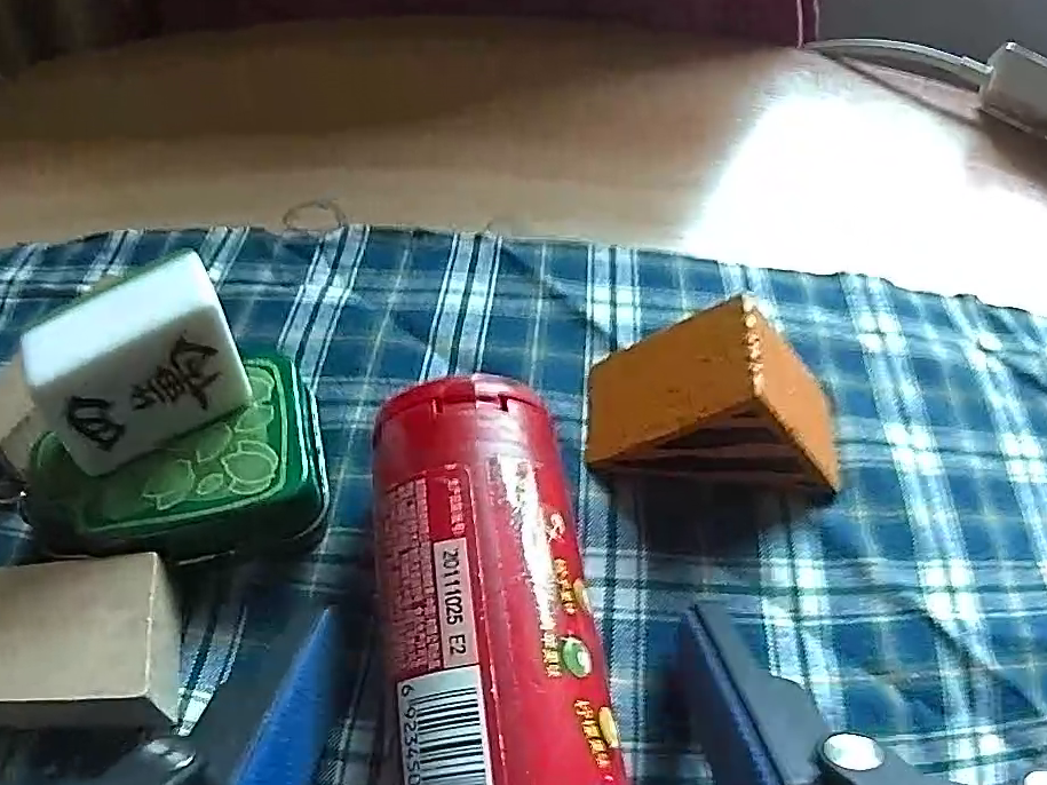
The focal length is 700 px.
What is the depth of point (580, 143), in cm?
24.6
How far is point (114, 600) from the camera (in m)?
0.117
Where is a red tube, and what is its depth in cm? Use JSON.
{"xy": [499, 635], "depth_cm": 10.2}
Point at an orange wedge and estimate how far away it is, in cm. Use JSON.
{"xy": [712, 406], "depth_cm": 13.9}
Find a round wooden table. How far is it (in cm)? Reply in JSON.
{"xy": [626, 164], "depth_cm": 23.9}
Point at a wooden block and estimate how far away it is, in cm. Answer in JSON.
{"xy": [4, 639], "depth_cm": 10.9}
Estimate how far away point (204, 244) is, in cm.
20.6
